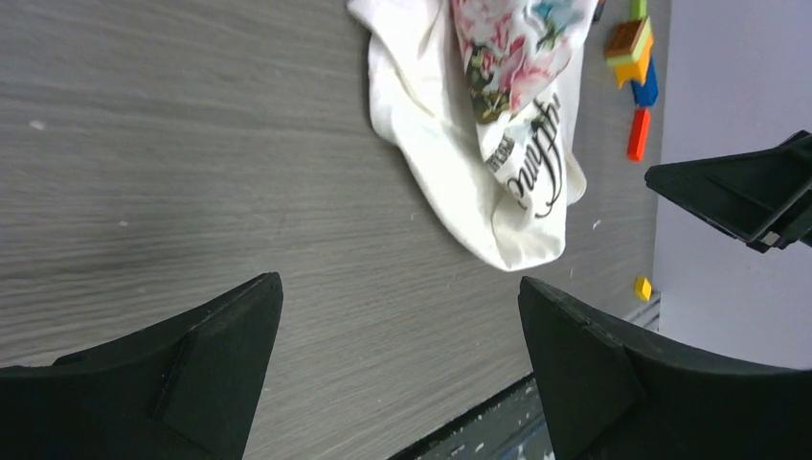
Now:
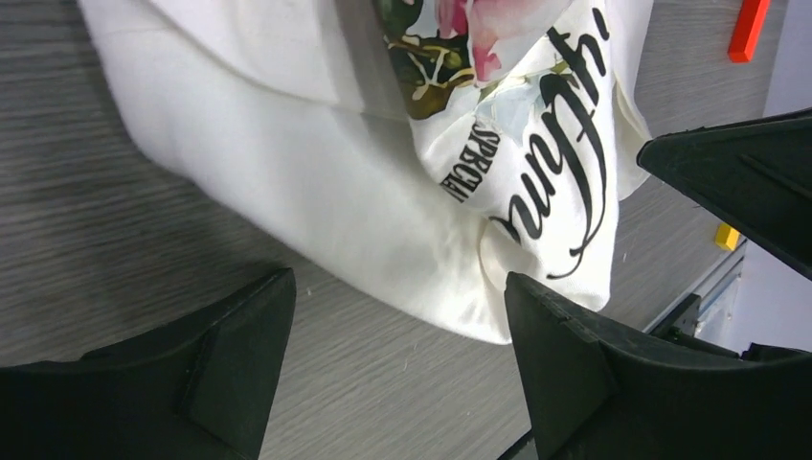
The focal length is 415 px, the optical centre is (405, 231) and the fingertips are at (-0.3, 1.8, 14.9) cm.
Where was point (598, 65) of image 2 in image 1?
[556, 118]
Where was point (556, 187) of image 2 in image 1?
[539, 169]
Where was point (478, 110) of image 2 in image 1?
[505, 129]
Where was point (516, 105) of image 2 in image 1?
[520, 131]
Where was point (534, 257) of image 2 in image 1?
[529, 202]
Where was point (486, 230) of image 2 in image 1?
[500, 202]
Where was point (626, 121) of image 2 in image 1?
[569, 161]
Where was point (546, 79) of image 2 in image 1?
[533, 121]
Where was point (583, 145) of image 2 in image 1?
[550, 153]
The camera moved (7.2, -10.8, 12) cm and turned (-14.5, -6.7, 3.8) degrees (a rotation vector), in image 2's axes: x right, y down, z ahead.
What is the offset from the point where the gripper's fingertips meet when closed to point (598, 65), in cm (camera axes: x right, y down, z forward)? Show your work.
Match in image 1: (556, 118)
Lens distortion: small
Corrected for the turn = (556, 118) rotated by (14.5, 6.7, -3.8) degrees = (623, -30)
Parallax in y = -30 - 65 = -95 px
Pixels from centre = -30 - 231 = -261 px
Depth = (focal length * move down - pixels from centre * move ahead) / parallax = (415 * (-10.8) - (-261) * 12) / (-95) = (-4482 - (-3132)) / (-95) = -1350 / (-95) = 14.2 cm
Right of the camera = (x - centre x) * depth / focal length = (598 - 405) * 14.2 / 415 = 6.6 cm
Down from the camera = (y - centre y) * depth / focal length = (65 - 231) * 14.2 / 415 = -5.7 cm
Offset = (right, down, depth) - fingertips = (6.6, -5.7, 14.2) - (-0.3, 1.8, 14.9) = (6.9, -7.5, -0.7) cm
If I closed now, would that point be between the fingertips? no
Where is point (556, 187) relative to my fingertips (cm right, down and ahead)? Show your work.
Match in image 1: (539, 169)
Lens distortion: small
Corrected for the turn = (539, 169) rotated by (14.5, 6.7, -3.8) degrees = (600, 37)
Parallax in y = 37 - 187 = -150 px
Pixels from centre = 37 - 231 = -194 px
Depth = (focal length * move down - pixels from centre * move ahead) / parallax = (415 * (-10.8) - (-194) * 12) / (-150) = (-4482 - (-2328)) / (-150) = -2154 / (-150) = 14.4 cm
Right of the camera = (x - centre x) * depth / focal length = (556 - 405) * 14.4 / 415 = 5.2 cm
Down from the camera = (y - centre y) * depth / focal length = (187 - 231) * 14.4 / 415 = -1.5 cm
Offset = (right, down, depth) - fingertips = (5.2, -1.5, 14.4) - (-0.3, 1.8, 14.9) = (5.5, -3.3, -0.5) cm
If I closed now, would that point be between the fingertips? no
